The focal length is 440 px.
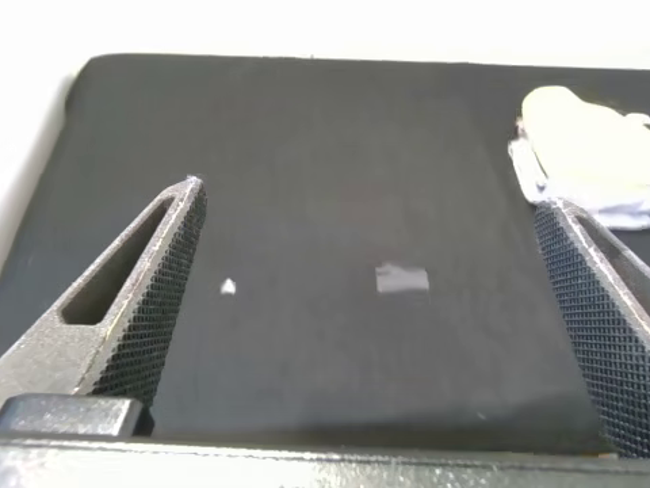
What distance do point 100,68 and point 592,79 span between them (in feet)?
2.867

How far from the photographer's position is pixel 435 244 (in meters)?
0.542

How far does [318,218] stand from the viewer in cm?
55.7

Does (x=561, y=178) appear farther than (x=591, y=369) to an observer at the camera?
Yes

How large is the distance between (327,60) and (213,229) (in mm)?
415

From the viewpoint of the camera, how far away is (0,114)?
0.564 m

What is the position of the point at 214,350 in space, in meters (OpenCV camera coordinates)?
(-0.112, 0.108, 0.445)

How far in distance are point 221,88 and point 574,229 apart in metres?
0.698

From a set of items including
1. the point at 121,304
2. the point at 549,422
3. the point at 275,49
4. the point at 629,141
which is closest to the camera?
the point at 121,304

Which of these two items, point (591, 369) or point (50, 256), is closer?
point (591, 369)

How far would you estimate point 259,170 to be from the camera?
60.4 cm

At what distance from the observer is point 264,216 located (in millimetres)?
555

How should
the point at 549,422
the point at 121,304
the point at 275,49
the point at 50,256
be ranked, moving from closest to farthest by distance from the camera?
1. the point at 121,304
2. the point at 549,422
3. the point at 50,256
4. the point at 275,49

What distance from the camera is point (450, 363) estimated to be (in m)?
0.449

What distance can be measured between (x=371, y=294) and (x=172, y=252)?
405 mm

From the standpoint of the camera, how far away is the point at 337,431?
15.88 inches

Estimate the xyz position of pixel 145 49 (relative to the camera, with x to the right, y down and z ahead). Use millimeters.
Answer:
(-297, -322, 721)

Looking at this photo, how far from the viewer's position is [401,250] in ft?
1.755

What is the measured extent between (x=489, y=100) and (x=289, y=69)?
349 mm

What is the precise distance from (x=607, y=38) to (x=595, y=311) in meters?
0.864

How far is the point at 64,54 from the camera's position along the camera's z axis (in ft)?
2.245

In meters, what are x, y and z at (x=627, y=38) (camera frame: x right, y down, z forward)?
(0.527, -0.357, 0.746)
